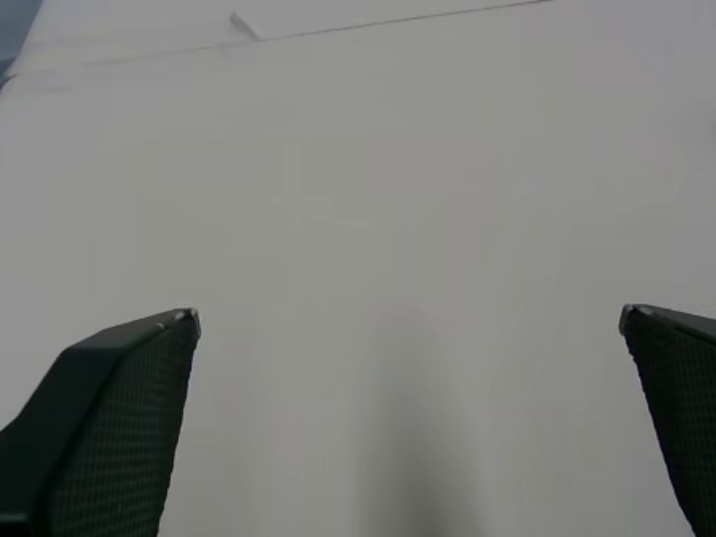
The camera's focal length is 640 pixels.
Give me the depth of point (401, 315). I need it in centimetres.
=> 20.3
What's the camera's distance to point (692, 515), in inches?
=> 3.2
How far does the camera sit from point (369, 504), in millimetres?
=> 170
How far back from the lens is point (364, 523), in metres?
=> 0.167
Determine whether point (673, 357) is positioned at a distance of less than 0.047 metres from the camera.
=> No
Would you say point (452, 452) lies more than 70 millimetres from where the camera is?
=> Yes
